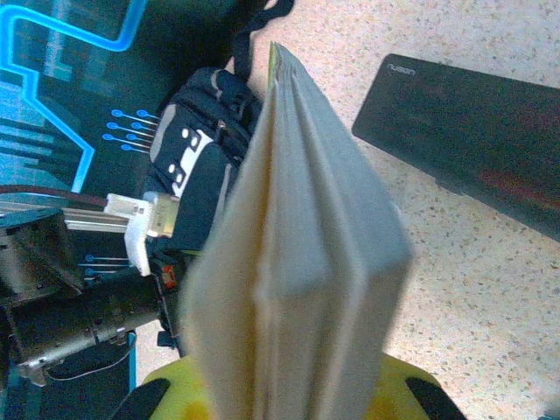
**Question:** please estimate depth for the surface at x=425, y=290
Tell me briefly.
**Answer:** About 243 mm from the camera.

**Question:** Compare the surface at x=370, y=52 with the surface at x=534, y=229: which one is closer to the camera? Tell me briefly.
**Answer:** Closer: the surface at x=534, y=229

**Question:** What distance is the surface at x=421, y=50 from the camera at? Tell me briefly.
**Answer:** About 268 mm.

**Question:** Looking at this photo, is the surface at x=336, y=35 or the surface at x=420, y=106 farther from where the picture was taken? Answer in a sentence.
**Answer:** That would be the surface at x=336, y=35.

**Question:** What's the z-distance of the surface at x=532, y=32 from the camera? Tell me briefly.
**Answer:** About 208 mm.

